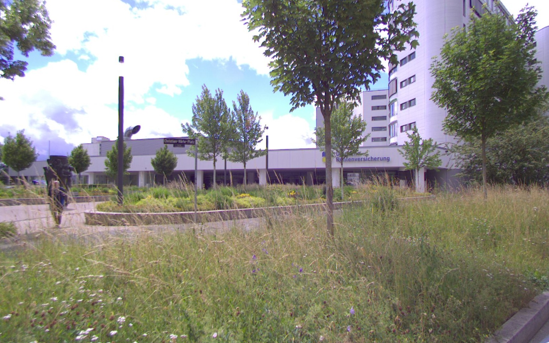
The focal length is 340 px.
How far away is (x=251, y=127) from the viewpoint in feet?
75.4

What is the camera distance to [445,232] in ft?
20.7

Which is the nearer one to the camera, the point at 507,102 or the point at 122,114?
the point at 507,102

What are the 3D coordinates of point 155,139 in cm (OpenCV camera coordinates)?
(-2136, -562, 6136)

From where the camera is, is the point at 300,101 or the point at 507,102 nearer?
the point at 300,101

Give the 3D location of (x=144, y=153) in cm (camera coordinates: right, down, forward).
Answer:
(-1944, -263, 5107)

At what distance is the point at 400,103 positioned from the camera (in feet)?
176

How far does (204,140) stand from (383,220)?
517 inches

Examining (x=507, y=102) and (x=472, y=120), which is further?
(x=472, y=120)

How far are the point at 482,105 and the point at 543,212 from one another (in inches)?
161

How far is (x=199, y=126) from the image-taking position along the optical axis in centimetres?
2084

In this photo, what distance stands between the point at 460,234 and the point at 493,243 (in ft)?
1.83

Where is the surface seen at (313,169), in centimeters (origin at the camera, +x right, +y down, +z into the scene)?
(582, -23, 5186)

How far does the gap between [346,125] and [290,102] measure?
1479 centimetres

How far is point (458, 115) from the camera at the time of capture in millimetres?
11997

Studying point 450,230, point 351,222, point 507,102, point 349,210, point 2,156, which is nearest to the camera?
point 450,230

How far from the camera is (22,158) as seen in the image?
99.4ft

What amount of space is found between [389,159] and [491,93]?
31.1 metres

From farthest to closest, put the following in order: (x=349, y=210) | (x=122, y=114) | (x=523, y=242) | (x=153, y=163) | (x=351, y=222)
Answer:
1. (x=153, y=163)
2. (x=122, y=114)
3. (x=349, y=210)
4. (x=351, y=222)
5. (x=523, y=242)

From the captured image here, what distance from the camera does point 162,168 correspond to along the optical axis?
41.8 meters

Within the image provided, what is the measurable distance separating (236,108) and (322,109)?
17884 millimetres

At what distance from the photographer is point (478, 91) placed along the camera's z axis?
11.6m

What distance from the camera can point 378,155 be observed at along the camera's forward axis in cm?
4169
